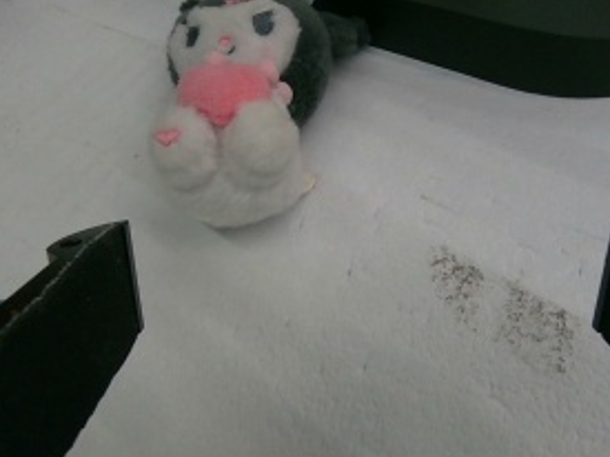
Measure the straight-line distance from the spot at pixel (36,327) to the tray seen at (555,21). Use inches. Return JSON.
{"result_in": 10.3}
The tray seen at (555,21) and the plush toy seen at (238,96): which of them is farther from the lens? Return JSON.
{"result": "tray"}
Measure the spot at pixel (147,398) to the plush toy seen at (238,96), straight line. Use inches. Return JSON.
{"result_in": 3.9}
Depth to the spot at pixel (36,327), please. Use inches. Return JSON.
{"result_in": 2.5}
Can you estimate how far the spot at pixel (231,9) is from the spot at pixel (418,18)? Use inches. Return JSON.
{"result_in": 3.4}
